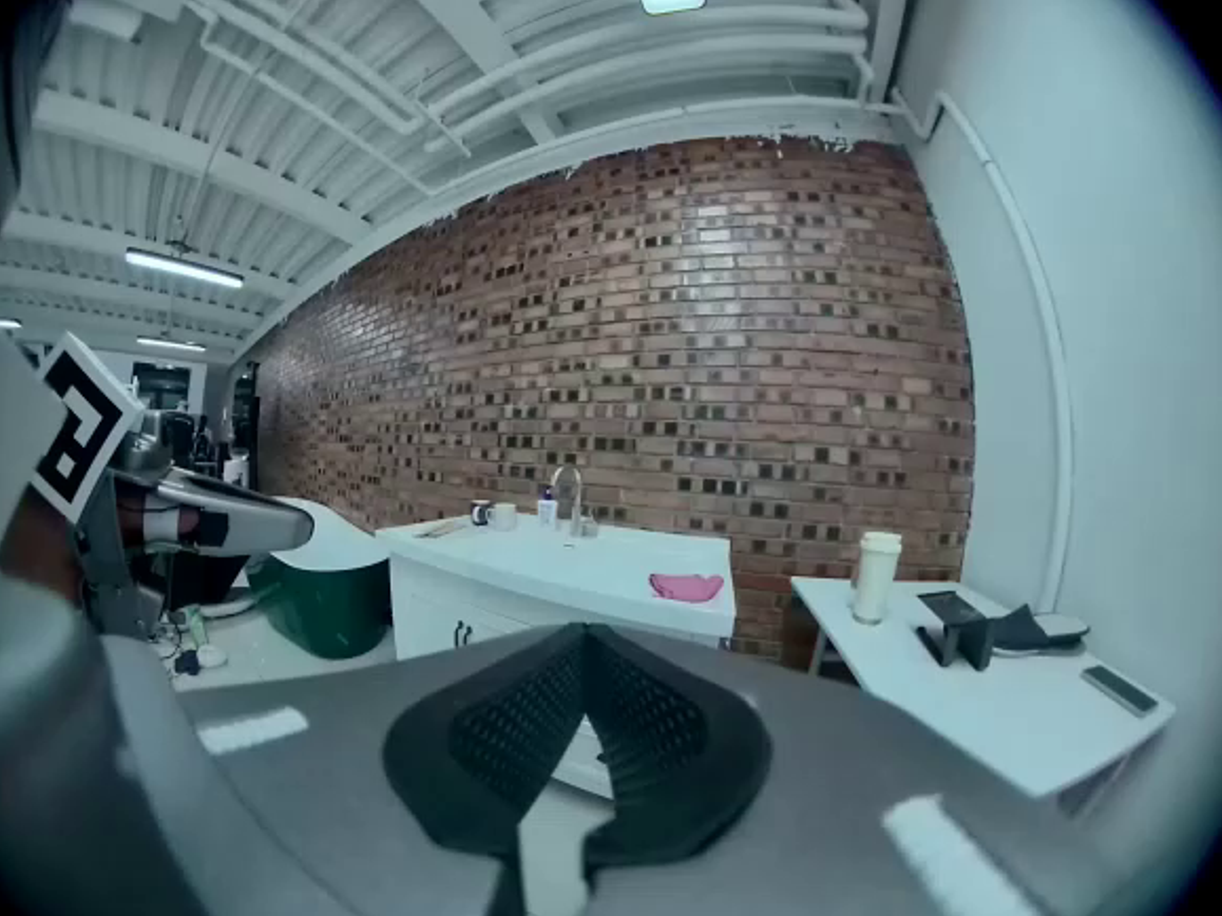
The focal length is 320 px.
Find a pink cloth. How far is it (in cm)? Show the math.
Position in the image: (684, 585)
Opposite edges: (652, 587), (720, 589)
Size in pixels = sqrt((720 - 652)^2 + (589 - 587)^2) = 68 px
Real size: about 14.9 cm
Distance from the camera = focal length * real size / size in pixels = 320 * 14.9 / 68 = 70.1 cm
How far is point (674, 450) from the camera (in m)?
1.05
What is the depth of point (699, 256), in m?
1.00
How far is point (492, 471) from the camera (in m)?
1.30
